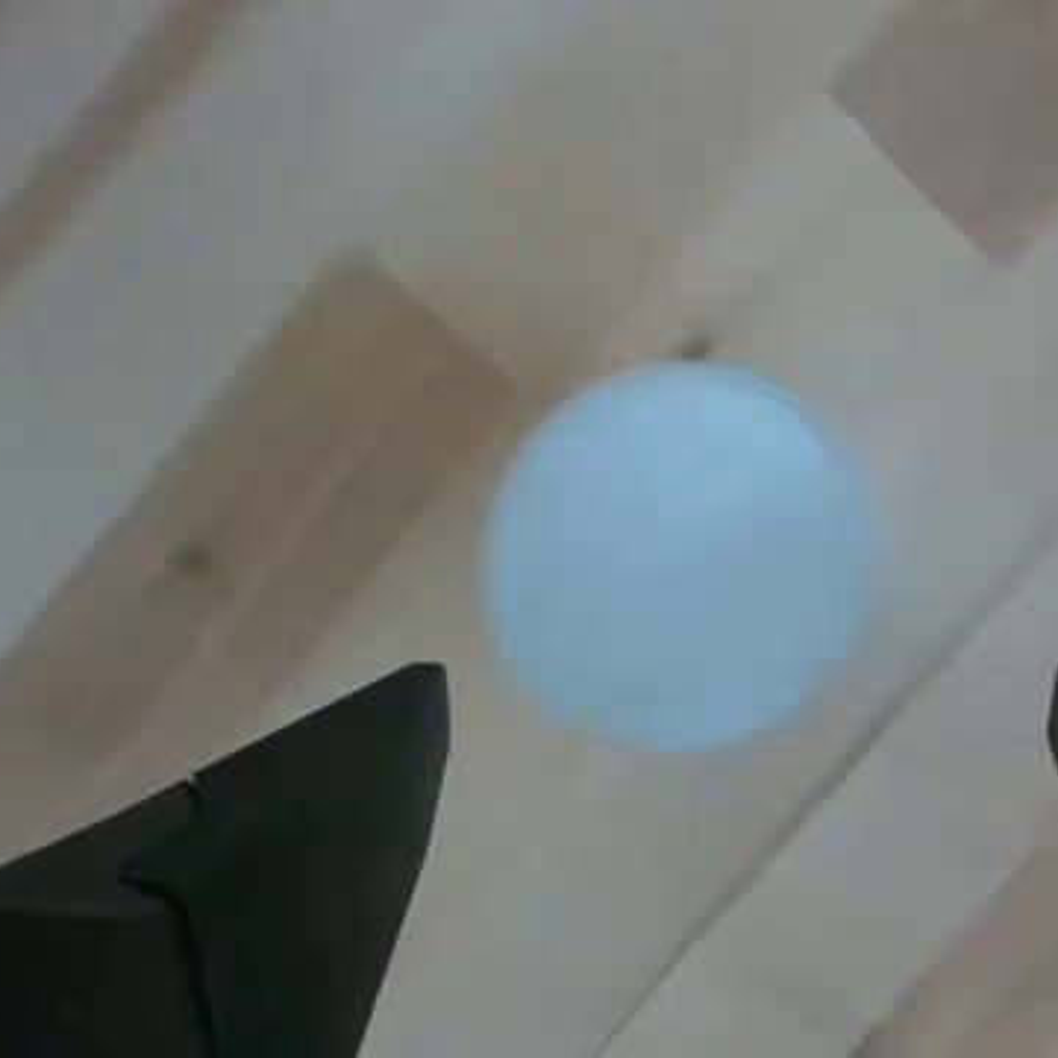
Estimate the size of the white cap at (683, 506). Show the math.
True span ≈ 4.4 cm
Opposite edges: (683, 362), (683, 750)
Apparent span = 750 - 362 = 388 px
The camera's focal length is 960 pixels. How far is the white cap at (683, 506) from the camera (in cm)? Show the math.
Distance from the camera = focal length × true span / apparent span = 960 × 4.4 / 388 = 10.9 cm
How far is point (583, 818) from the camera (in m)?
0.179
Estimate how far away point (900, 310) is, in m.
0.172
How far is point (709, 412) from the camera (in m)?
0.104
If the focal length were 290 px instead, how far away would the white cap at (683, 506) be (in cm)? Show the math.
Distance from the camera = focal length × true span / apparent span = 290 × 4.4 / 388 = 3.3 cm
